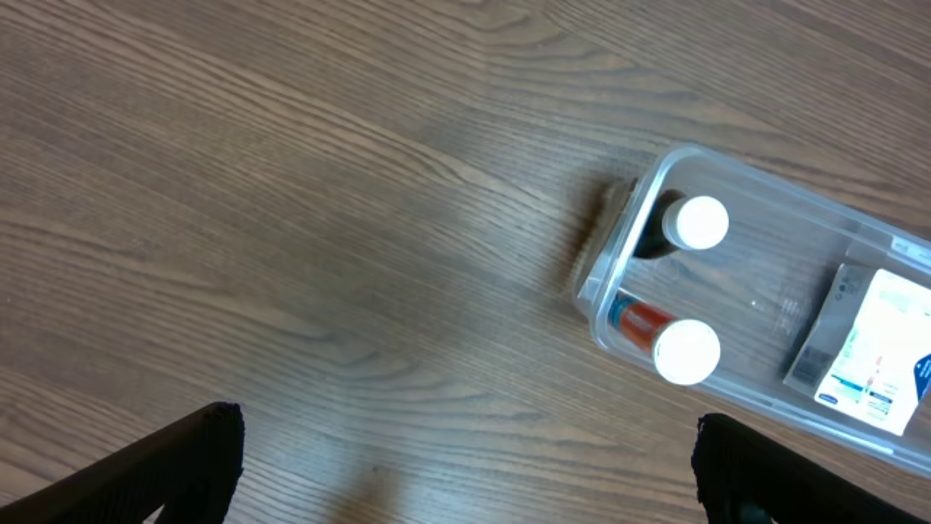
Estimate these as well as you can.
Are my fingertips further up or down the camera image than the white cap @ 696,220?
down
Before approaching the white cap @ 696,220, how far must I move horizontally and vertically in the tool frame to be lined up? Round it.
right: 0.13 m, down: 0.02 m
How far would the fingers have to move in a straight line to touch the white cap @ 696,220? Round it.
0.21 m
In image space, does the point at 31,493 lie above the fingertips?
no
